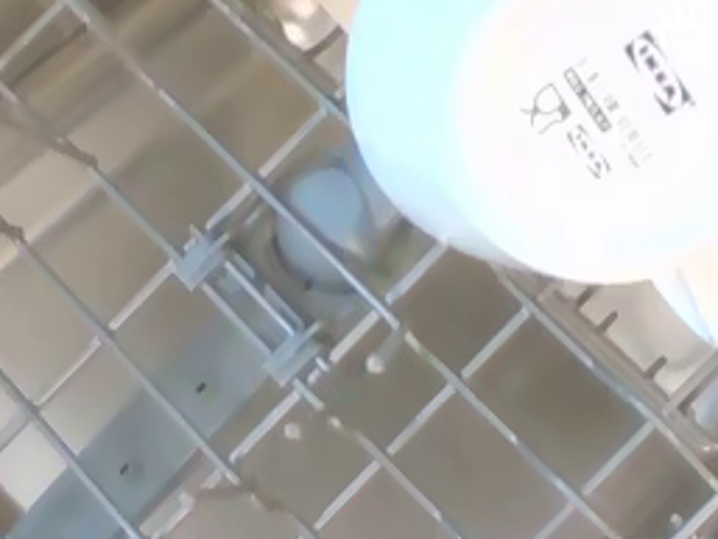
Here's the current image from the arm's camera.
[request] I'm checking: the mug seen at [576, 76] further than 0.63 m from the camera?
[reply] Nope
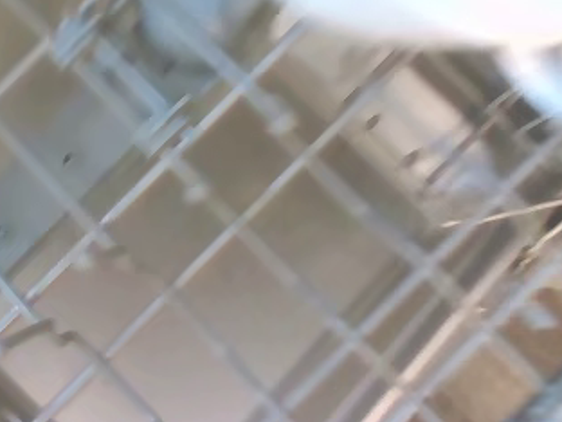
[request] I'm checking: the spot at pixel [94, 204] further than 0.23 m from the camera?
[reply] Yep
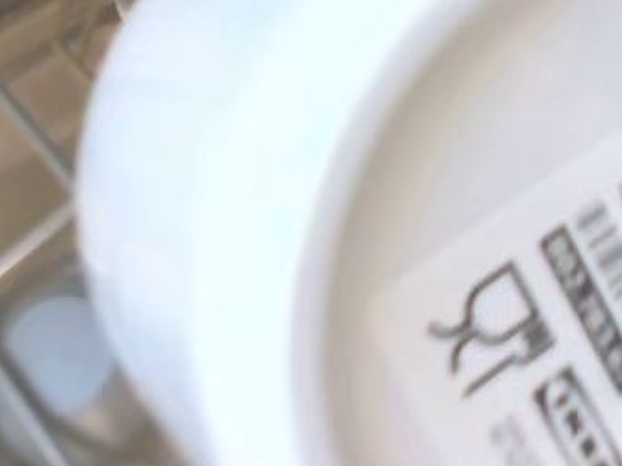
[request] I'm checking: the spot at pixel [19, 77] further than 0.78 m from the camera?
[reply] Nope
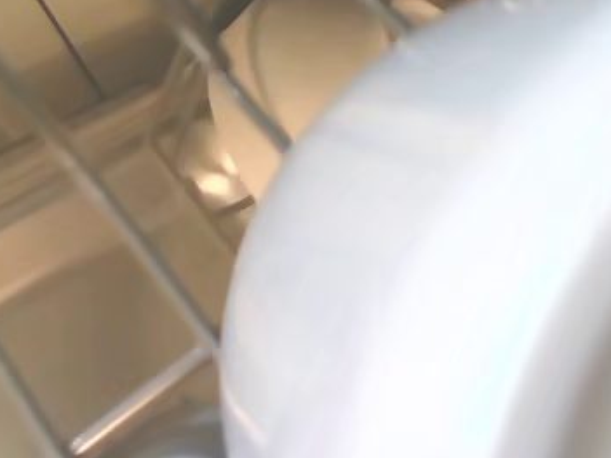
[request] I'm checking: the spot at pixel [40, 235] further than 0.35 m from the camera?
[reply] Yep
